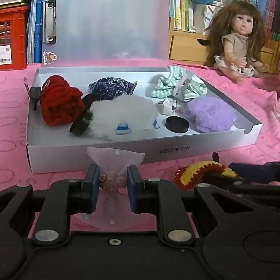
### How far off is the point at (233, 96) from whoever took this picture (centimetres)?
I'd say 46.9 centimetres.

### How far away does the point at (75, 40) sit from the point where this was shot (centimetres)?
I'd say 46.1 centimetres.

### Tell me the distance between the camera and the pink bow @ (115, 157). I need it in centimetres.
Looks like 16.7 centimetres.

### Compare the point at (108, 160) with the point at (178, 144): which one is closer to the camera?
The point at (108, 160).

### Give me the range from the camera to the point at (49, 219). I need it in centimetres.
Maybe 6.7 centimetres.

